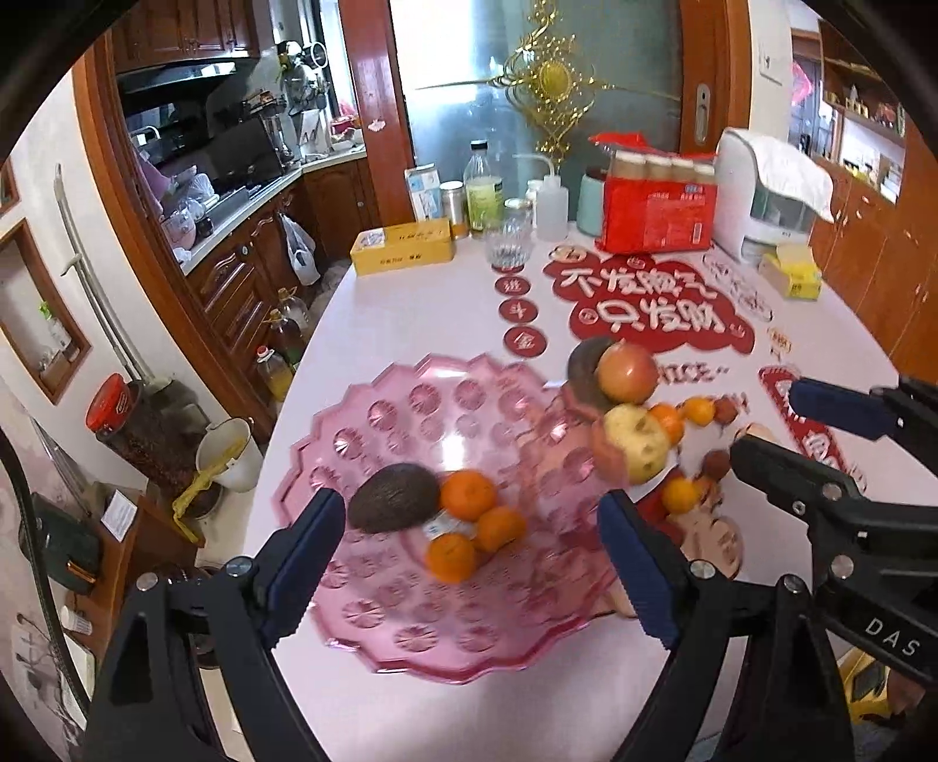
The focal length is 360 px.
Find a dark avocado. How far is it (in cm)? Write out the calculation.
Position in the image: (394, 504)
Edge pixels: (392, 463), (395, 532)
Span in pixels = √((395 − 392)² + (532 − 463)²) = 69 px
Physical span ≈ 5.7 cm
Depth = focal length × physical span / span in pixels = 360 × 5.7 / 69 = 29.7 cm
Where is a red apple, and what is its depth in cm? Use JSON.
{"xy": [626, 371], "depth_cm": 33.5}
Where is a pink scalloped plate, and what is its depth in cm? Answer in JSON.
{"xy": [410, 411], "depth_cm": 34.6}
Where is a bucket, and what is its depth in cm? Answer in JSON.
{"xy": [230, 455], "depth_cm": 110.1}
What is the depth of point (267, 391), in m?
1.396
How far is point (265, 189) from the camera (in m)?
1.439
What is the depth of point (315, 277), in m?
1.744
